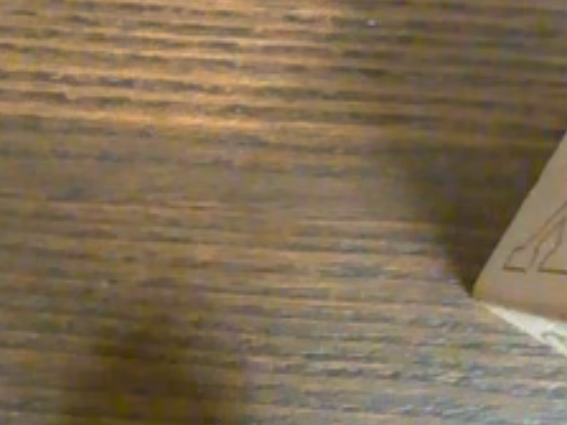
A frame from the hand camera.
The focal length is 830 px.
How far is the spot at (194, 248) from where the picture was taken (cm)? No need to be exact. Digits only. 11
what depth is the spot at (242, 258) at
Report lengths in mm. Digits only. 112
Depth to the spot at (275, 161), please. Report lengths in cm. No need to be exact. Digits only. 11
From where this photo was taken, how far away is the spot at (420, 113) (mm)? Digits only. 116
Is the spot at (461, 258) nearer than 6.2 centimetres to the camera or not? No
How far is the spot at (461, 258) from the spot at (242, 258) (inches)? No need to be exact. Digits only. 1
